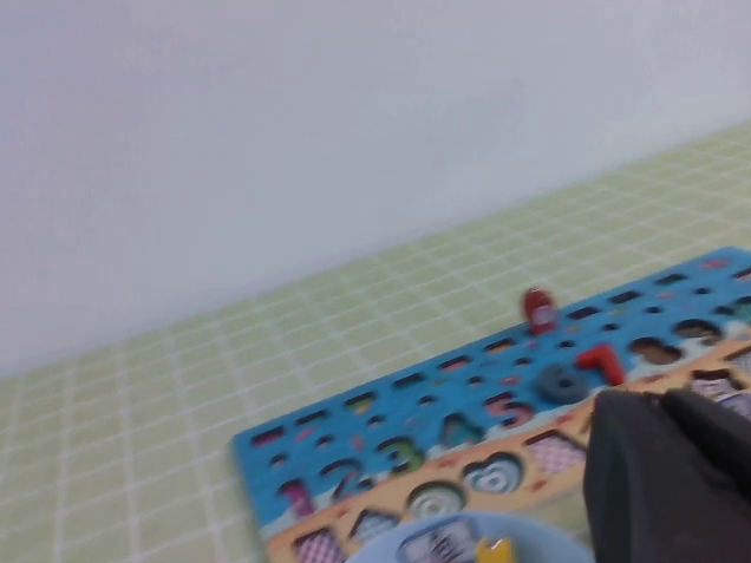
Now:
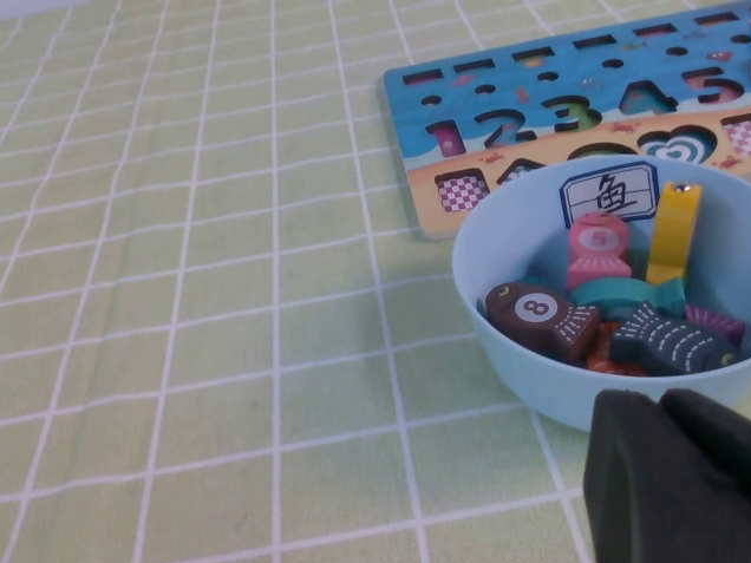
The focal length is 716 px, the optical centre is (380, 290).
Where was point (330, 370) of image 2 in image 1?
out of view
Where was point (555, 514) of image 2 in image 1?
out of view
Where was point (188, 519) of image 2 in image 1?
out of view
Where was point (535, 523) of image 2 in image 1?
out of view
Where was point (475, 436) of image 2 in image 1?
out of view
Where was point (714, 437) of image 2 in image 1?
on the gripper
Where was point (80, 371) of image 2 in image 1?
out of view
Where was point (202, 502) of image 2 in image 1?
out of view
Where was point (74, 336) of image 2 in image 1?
out of view
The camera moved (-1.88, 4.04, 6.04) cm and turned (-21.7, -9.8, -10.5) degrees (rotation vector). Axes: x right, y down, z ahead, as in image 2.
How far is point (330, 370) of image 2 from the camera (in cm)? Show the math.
Same point in image 1: out of view, so can't triangulate
Depth by eye ≈ 33.4 cm
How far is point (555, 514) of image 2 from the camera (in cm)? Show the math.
Same point in image 1: out of view, so can't triangulate
Depth by eye ≈ 26.4 cm
